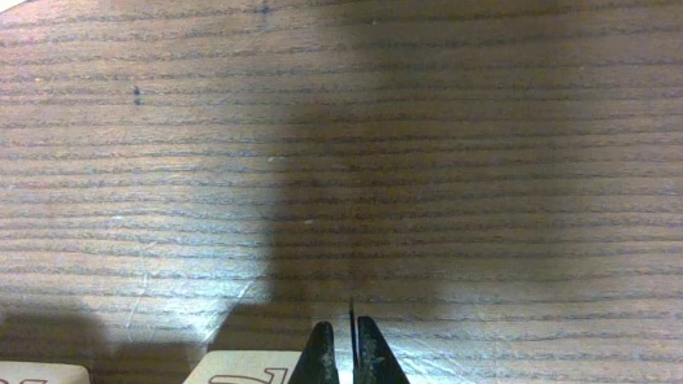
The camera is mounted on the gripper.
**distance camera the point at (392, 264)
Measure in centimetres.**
11 centimetres.

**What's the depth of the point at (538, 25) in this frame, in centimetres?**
10 centimetres.

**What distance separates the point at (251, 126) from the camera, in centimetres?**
10 centimetres.

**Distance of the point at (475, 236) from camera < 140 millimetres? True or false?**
True.

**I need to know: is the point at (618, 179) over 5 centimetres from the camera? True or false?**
True.

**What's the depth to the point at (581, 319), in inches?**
4 inches.

